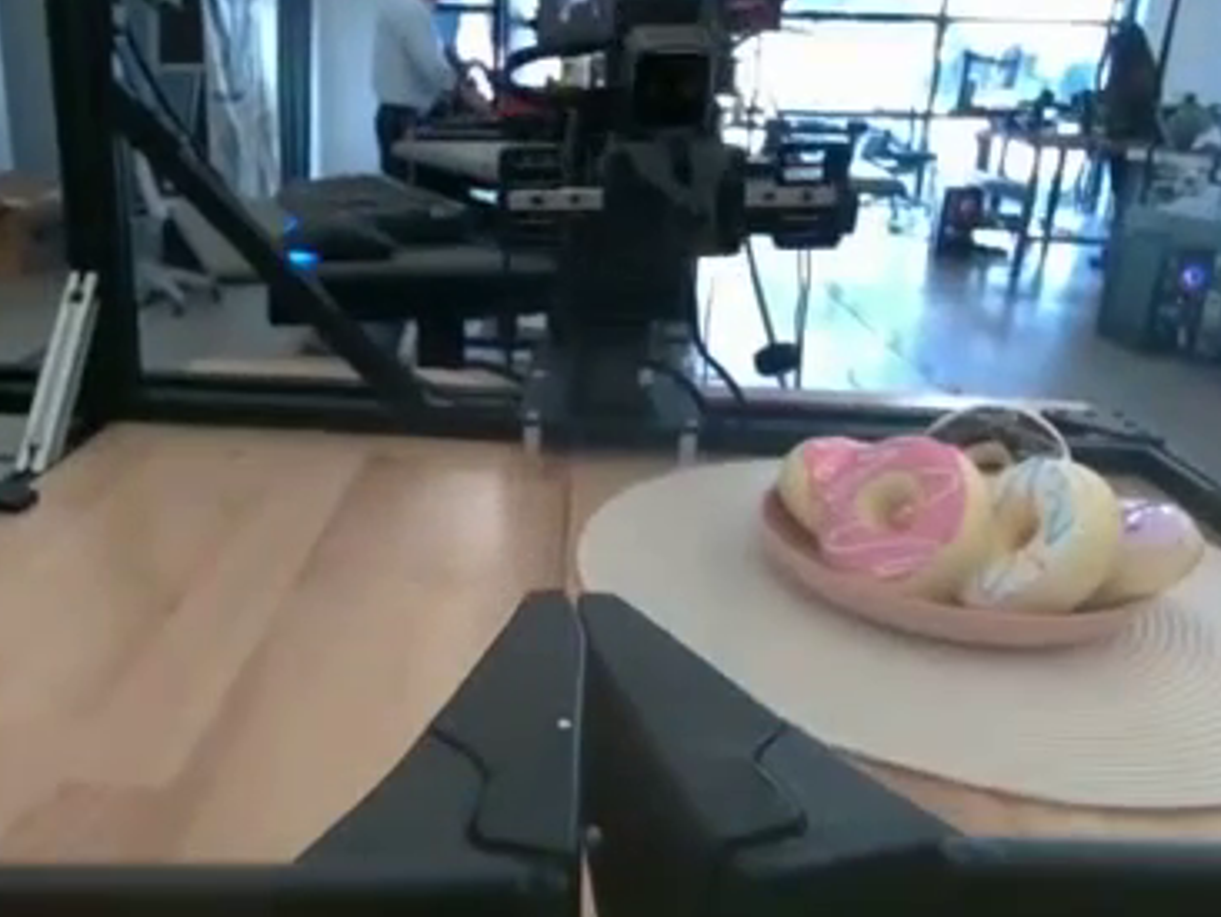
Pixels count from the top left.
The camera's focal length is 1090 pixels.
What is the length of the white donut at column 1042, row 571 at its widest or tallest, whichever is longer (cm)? 7.2 cm
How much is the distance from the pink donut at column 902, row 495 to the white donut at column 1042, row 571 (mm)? 71 mm
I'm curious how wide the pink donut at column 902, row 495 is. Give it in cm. 7.4 cm
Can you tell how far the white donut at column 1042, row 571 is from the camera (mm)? 474 mm
